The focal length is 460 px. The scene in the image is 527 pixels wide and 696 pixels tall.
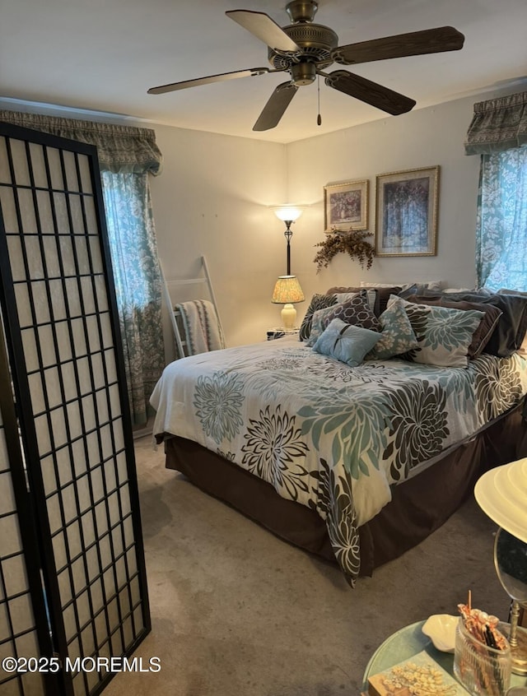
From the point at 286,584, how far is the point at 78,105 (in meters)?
3.35

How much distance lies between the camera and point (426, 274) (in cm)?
386

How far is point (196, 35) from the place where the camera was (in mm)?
2227

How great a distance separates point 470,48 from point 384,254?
70.4 inches

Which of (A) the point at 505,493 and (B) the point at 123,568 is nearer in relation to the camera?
(A) the point at 505,493

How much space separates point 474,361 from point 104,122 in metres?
3.15

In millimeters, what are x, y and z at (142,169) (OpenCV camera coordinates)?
(-965, -1432, 3680)

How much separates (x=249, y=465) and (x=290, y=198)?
3.33 meters

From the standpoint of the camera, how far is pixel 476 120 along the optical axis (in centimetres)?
328

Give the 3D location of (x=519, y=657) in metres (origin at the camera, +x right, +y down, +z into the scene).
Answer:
(0.60, 0.73, 1.08)

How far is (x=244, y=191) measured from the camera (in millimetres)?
4531

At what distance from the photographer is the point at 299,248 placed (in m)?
4.86

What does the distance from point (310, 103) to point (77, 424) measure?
9.57 feet

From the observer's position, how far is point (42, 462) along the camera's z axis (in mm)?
1339

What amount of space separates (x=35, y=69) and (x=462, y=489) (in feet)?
11.1

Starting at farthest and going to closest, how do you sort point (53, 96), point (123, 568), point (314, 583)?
point (53, 96) → point (314, 583) → point (123, 568)

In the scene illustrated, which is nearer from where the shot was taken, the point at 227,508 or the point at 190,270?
the point at 227,508

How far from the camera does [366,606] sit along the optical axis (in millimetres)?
1914

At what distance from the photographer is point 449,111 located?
3506 mm

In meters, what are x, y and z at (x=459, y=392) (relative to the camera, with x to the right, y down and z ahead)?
(1.06, 0.24, 2.50)

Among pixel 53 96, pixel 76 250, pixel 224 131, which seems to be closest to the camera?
pixel 76 250

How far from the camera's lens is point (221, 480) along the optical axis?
2.70 m

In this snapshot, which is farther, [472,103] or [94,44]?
[472,103]
